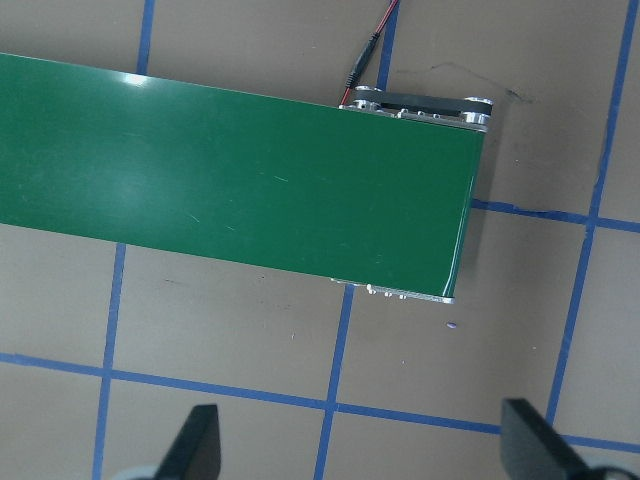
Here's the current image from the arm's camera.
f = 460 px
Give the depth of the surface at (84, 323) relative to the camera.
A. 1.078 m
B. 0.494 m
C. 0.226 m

B

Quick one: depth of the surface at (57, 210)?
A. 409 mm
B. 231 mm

A

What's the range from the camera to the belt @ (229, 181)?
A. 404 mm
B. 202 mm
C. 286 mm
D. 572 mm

A

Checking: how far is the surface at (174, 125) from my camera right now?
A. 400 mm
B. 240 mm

A

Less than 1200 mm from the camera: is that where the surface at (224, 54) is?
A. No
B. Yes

B

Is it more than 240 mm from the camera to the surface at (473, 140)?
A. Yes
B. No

A

